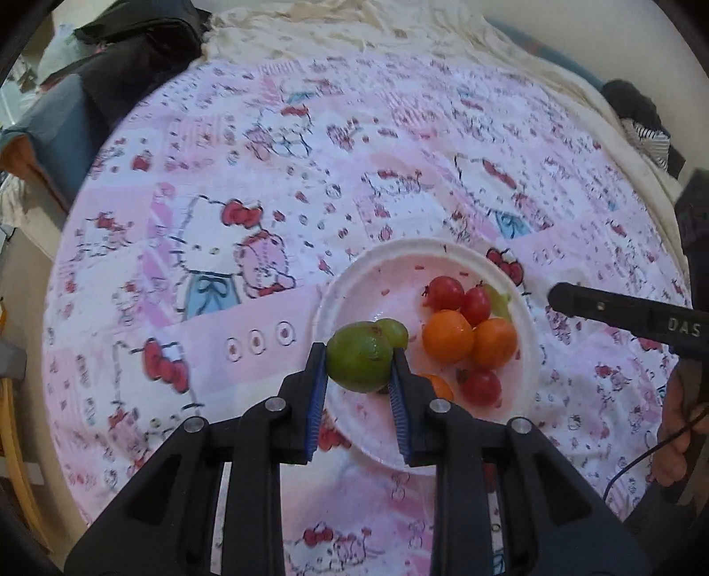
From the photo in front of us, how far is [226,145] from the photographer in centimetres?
28.2

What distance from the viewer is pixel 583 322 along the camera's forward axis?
0.236 metres

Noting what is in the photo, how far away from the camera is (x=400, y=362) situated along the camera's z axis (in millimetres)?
104

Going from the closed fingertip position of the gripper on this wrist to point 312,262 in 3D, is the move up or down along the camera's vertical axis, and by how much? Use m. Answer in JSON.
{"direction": "up", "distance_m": 0.054}

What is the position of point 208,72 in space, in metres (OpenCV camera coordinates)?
(-0.297, -0.428, 0.364)

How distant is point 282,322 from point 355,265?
0.074m

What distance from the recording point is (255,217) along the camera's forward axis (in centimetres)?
24.0

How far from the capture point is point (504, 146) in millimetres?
355

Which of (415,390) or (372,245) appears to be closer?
(415,390)

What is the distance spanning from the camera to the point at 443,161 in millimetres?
317

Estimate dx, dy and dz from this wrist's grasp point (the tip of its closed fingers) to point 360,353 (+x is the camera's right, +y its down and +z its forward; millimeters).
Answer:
(2, -8, -26)

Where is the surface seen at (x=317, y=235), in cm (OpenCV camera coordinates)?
(-3.5, -4.4, 24.3)

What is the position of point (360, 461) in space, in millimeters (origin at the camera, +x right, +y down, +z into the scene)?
(3, 124, 163)

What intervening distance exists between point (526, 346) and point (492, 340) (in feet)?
0.171

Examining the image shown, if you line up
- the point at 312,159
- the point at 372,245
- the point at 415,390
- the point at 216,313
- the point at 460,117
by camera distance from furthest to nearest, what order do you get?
1. the point at 460,117
2. the point at 312,159
3. the point at 372,245
4. the point at 216,313
5. the point at 415,390

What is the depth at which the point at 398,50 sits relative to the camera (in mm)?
589

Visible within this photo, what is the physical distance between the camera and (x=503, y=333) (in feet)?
0.640

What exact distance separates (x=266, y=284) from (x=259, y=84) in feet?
1.444

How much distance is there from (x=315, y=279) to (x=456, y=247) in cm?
13.4

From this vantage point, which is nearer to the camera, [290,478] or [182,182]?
[290,478]

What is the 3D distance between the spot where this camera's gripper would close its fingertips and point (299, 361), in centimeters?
7.7

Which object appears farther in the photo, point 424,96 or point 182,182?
point 424,96

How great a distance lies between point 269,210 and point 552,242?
32.8 cm

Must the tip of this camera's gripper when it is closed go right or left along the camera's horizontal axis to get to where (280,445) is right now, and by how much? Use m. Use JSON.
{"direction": "left", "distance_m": 0.020}

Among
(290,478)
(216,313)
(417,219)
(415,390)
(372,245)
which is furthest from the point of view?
(417,219)

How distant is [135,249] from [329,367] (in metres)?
0.221

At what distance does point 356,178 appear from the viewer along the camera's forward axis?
28.9 cm
